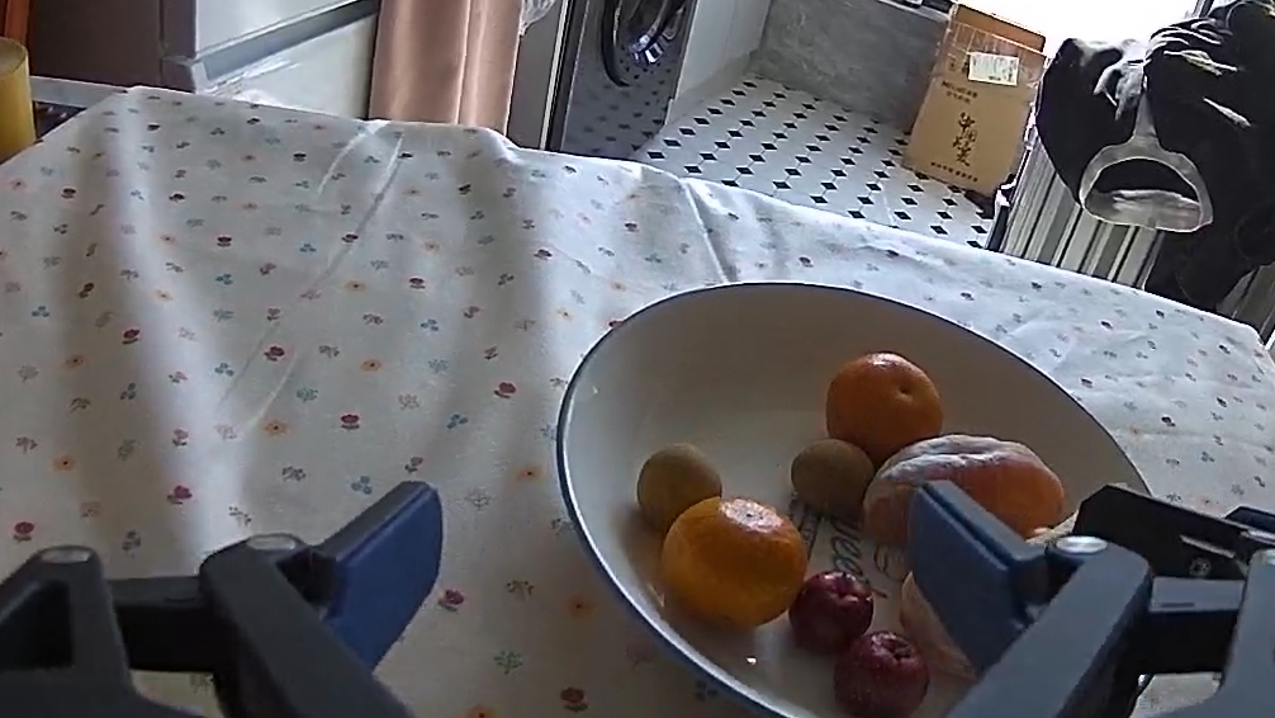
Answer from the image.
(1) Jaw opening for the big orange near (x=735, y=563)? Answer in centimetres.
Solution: 3.9
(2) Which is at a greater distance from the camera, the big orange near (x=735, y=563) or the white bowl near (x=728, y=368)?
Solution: white bowl
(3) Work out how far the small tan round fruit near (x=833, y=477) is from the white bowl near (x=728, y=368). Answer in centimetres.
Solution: 5.8
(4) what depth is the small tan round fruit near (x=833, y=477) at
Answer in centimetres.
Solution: 30.2
